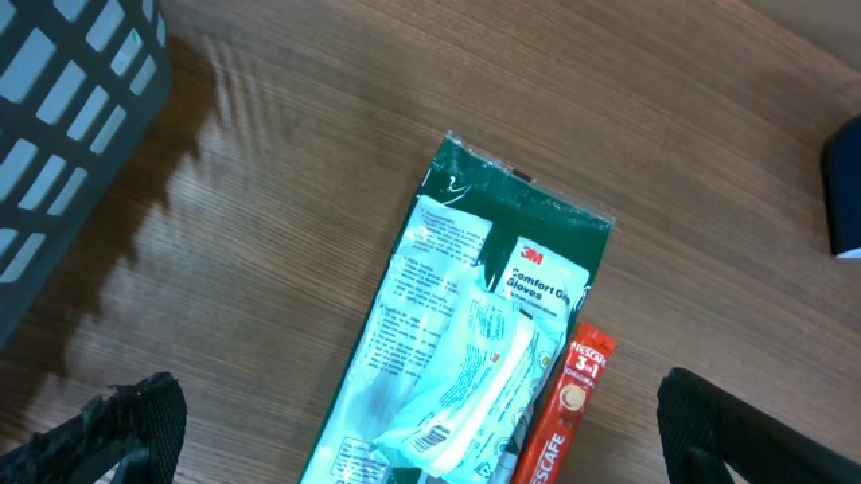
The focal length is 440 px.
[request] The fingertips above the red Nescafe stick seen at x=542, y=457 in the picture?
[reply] yes
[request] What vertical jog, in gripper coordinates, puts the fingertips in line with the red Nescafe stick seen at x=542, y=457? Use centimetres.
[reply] 17.9 down
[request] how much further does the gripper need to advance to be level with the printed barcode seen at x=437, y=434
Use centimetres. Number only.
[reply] 9.8
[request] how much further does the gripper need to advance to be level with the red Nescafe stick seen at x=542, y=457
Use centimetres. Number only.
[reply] 12.2
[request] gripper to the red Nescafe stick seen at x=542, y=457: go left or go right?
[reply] right
